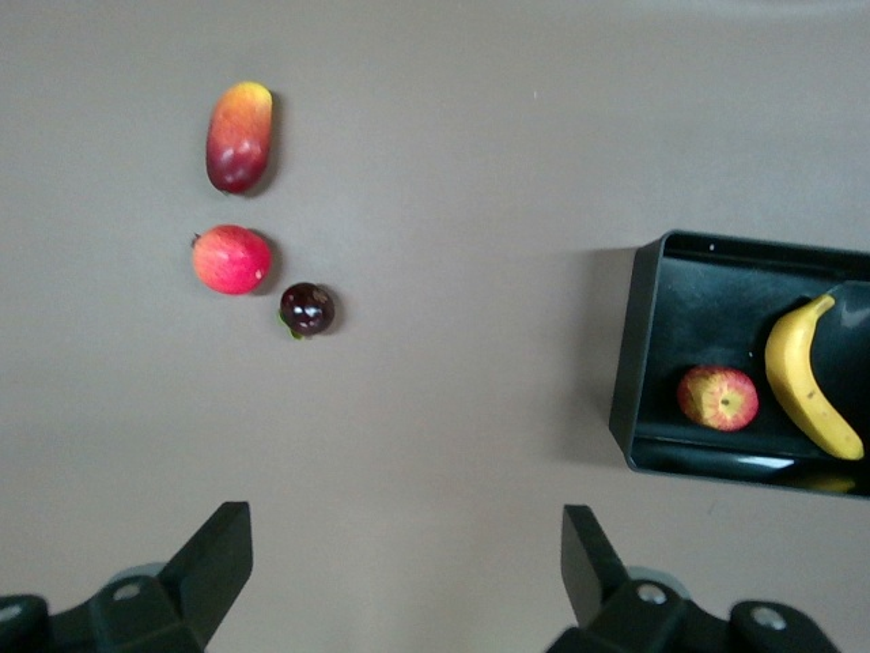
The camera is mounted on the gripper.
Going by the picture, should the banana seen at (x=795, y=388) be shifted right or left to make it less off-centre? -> left
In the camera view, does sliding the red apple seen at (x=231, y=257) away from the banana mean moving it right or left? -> left
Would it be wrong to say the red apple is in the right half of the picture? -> yes
